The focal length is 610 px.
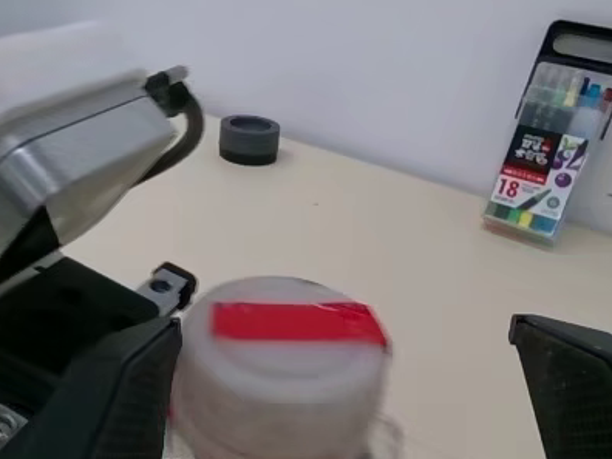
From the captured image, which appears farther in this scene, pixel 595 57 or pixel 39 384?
pixel 595 57

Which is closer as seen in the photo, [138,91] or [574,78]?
[138,91]

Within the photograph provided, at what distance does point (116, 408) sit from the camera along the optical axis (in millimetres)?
68

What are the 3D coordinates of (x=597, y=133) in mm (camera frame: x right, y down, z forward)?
(264, -86, 567)

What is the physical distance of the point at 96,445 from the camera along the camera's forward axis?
0.062 m

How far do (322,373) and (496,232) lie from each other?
51.5 centimetres

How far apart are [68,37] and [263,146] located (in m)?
0.547

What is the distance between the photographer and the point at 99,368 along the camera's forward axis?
74mm

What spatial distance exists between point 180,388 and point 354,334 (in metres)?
0.034

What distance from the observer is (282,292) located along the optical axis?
4.72 inches

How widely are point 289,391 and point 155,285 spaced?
0.077 meters

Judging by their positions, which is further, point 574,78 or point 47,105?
point 574,78

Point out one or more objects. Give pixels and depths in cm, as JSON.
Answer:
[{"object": "cap", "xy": [277, 373], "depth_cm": 10.0}]

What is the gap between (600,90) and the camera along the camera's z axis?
572 millimetres

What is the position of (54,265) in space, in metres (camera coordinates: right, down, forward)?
(-0.062, 0.009, 0.147)

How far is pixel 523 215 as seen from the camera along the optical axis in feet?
1.850

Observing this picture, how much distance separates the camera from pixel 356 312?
11.5 centimetres

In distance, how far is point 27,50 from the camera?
100mm
